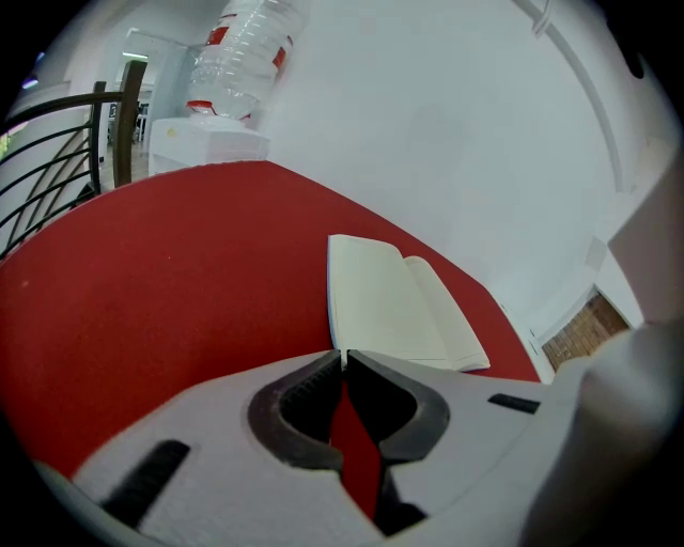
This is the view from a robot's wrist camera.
I need to know: is the surface at (390, 269) nearer the camera than the surface at (370, 192) is? True or false?

true

Between the surface at (381, 305) and the surface at (321, 154), which is at greater depth?

the surface at (321, 154)

Estimate the real-world distance between the surface at (370, 192) and the surface at (390, 269). I need it in cm. Roughly is fine.

43 centimetres

Depth reading at the surface at (404, 178), in cm? Roughly is fine.

50 centimetres

Check: the surface at (414, 206) nearer than 90 centimetres to camera? True or false?

true

